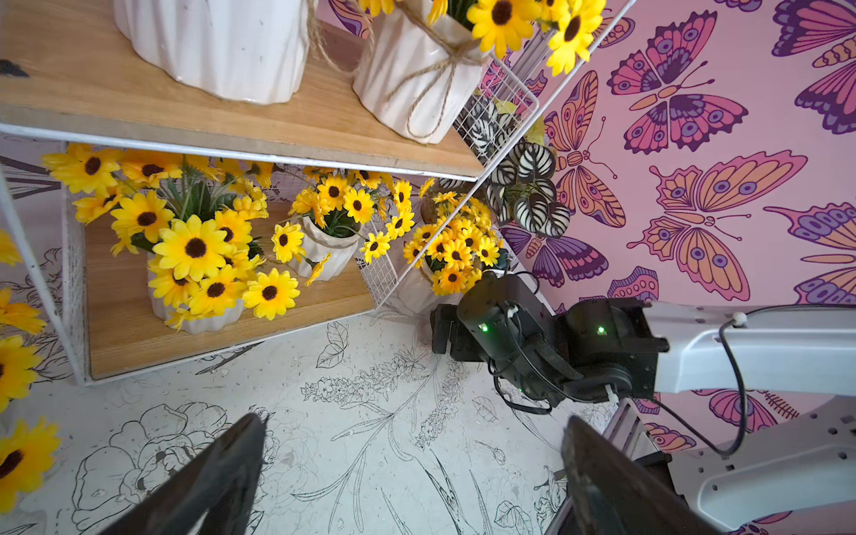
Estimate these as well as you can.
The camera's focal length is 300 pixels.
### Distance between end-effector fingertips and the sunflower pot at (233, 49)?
Looks like 17.4 centimetres.

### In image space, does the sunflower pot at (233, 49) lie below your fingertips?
No.

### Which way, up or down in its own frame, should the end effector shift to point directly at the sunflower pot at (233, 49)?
It's up.

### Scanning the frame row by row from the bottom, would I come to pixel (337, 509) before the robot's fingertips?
Yes.

